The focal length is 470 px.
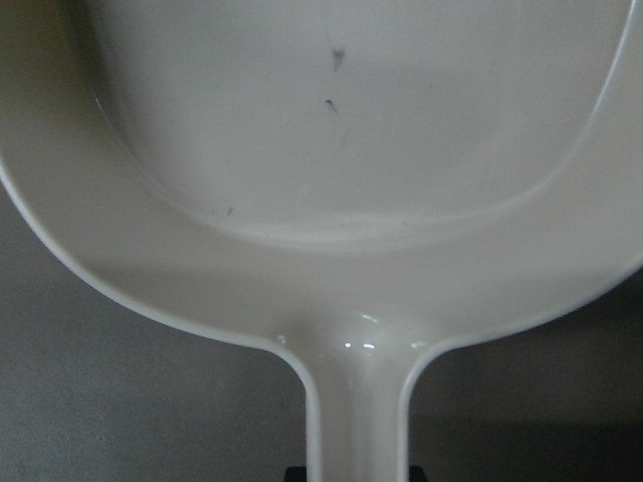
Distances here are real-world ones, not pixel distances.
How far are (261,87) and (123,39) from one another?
50mm

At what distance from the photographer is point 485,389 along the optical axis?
221 mm

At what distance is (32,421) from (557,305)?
24.0cm

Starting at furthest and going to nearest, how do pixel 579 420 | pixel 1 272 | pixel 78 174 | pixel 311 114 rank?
1. pixel 579 420
2. pixel 1 272
3. pixel 311 114
4. pixel 78 174

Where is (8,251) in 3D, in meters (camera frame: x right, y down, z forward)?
(-0.135, 0.003, 0.201)

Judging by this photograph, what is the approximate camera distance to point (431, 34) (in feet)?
0.55

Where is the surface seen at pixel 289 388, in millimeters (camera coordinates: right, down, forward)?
(-15, 69, 222)

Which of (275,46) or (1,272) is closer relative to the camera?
(275,46)

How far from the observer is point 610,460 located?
8.98 inches

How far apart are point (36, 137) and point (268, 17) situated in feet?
0.28

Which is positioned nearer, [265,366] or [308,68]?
[308,68]

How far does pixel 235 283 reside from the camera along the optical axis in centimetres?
15.6

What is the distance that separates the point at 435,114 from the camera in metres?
0.18

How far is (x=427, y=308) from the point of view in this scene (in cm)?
15.4

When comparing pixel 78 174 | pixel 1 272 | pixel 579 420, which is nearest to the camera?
pixel 78 174

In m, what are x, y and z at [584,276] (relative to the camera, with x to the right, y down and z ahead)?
(0.078, 0.010, 0.138)

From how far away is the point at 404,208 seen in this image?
0.18 meters

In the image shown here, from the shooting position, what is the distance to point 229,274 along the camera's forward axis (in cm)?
15.9

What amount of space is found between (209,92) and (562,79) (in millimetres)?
129

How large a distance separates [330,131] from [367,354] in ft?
0.28

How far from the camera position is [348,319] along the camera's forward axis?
156 mm

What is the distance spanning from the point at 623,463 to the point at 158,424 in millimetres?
229

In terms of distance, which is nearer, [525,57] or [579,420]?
[525,57]
